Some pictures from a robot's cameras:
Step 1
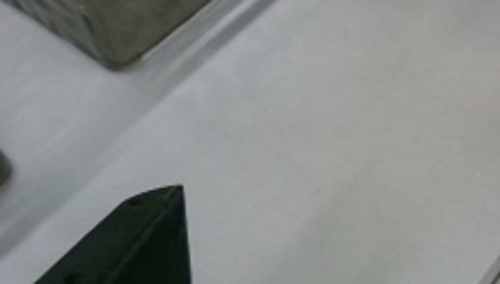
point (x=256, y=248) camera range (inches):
7.5
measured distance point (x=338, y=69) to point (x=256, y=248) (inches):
3.9
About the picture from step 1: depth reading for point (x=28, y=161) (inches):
8.5
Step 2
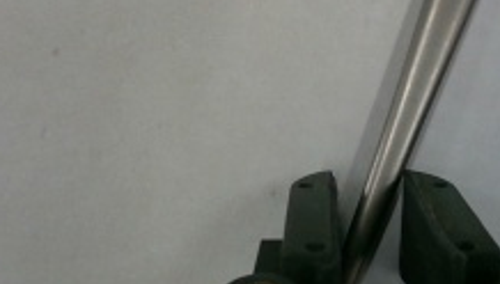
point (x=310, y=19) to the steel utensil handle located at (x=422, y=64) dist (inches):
1.0
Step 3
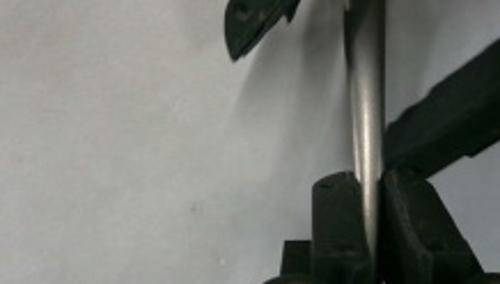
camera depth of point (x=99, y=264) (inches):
4.5
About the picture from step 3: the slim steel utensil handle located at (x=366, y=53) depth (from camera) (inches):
3.8
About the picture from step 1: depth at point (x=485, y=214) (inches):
7.5
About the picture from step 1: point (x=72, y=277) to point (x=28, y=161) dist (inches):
6.3
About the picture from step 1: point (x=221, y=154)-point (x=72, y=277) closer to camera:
point (x=72, y=277)
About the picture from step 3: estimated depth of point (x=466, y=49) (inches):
5.0
